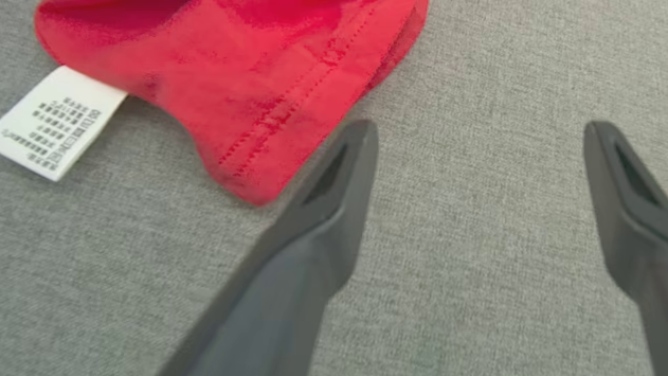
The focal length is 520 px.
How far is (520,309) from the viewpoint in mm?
162

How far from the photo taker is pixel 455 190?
0.173 meters

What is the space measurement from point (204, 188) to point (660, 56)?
0.639 ft

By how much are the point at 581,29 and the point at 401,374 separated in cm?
15.8

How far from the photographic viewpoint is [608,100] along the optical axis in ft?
0.624

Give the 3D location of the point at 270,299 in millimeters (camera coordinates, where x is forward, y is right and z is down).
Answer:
(74, -8, 14)

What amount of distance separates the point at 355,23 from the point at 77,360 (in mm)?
119

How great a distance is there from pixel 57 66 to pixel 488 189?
144mm

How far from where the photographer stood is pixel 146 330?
0.160 metres

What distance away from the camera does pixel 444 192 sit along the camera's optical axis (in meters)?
0.173

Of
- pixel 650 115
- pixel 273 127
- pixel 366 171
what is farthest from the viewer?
pixel 650 115

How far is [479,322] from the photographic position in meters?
0.161

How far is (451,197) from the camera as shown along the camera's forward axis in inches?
6.78

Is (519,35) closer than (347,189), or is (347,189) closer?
(347,189)

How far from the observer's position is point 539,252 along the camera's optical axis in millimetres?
168

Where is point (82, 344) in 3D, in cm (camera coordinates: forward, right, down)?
(15.9, -6.4, 4.0)

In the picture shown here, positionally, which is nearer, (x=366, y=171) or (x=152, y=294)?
(x=366, y=171)

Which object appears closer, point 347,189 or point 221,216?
point 347,189

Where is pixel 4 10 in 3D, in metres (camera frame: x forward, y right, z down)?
(0.188, -0.107, -0.059)

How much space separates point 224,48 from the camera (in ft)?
0.550

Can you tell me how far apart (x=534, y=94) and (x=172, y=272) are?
136 mm

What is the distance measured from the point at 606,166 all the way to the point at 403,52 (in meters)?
0.118

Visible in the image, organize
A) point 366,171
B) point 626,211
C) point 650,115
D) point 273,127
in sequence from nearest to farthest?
point 626,211 < point 366,171 < point 273,127 < point 650,115
